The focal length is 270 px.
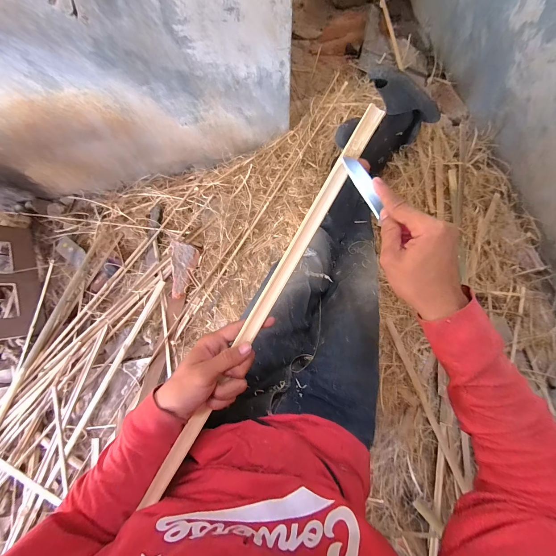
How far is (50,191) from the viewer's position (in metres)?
0.955

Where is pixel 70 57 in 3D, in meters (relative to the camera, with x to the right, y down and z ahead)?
(-0.475, -0.504, 0.610)

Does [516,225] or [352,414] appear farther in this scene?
[516,225]

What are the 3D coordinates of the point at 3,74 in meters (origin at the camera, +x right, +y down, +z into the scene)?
(-0.625, -0.462, 0.606)

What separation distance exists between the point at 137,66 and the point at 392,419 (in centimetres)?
114.0

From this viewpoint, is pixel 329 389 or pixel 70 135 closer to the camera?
pixel 329 389

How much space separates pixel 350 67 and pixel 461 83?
0.423 m

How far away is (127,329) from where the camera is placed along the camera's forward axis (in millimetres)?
871

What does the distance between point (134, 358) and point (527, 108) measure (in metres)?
1.453

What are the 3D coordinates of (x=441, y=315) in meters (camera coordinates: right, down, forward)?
(0.173, 0.039, 0.280)

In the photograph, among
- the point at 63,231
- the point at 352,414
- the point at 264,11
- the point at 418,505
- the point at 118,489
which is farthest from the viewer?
the point at 63,231

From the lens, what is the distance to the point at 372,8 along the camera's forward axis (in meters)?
1.134

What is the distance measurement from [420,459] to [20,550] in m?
0.814

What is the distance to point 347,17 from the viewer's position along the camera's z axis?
1.133 m

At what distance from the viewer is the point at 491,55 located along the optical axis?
89.3 centimetres

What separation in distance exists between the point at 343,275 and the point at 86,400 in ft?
2.685

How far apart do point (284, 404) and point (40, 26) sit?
0.895m

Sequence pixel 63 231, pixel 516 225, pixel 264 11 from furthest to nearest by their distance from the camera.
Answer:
pixel 63 231, pixel 516 225, pixel 264 11

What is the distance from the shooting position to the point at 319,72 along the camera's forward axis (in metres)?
1.140

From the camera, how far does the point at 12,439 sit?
75.7 cm

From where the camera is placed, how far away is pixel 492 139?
0.922m

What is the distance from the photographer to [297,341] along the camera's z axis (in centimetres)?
55.6

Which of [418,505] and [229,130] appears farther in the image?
[229,130]
